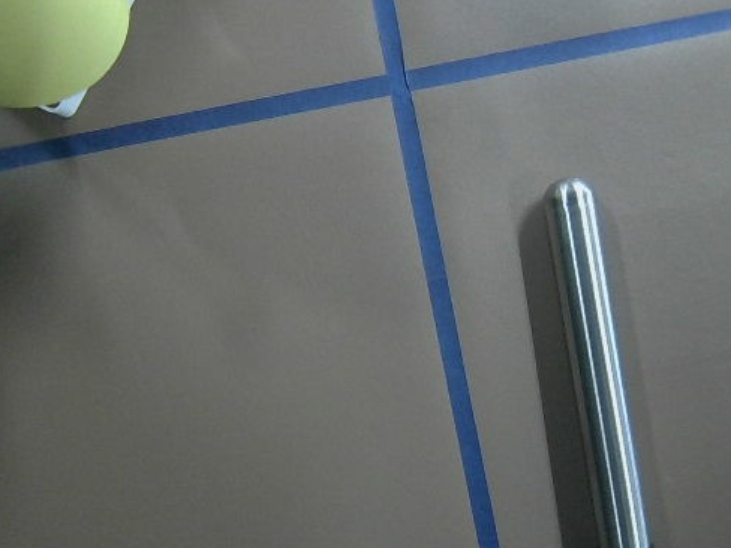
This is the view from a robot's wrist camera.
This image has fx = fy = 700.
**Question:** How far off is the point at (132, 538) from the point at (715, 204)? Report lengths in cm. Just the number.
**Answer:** 32.0

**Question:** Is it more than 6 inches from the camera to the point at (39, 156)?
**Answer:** Yes.

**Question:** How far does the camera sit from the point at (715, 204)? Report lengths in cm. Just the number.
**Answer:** 32.5

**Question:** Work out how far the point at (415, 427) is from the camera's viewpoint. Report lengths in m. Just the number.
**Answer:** 0.331

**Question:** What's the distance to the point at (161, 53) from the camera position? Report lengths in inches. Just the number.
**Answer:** 12.9

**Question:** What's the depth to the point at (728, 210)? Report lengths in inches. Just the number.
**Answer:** 12.8

